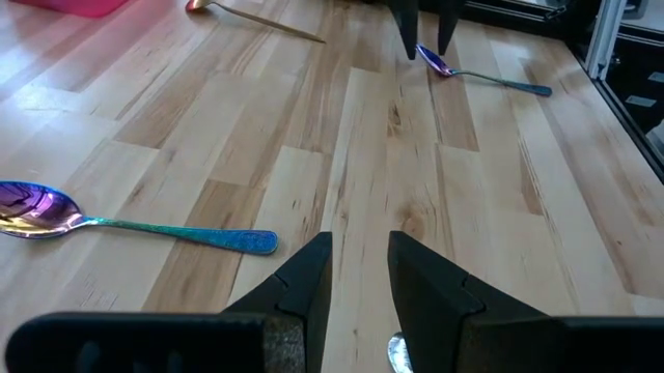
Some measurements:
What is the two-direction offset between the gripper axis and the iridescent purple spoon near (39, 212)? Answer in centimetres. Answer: 18.5 cm left, 2.5 cm down.
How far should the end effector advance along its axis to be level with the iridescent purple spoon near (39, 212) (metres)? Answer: Approx. 0.083 m.
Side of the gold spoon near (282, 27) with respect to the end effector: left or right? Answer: Left.
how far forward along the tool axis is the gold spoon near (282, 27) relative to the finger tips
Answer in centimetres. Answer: Approx. 35.4 cm.
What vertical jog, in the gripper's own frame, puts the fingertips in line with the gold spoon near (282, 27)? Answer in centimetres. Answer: 10.2 cm up.
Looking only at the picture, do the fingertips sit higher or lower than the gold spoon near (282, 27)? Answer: Lower.
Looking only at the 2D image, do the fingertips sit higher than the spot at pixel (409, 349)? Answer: Yes.
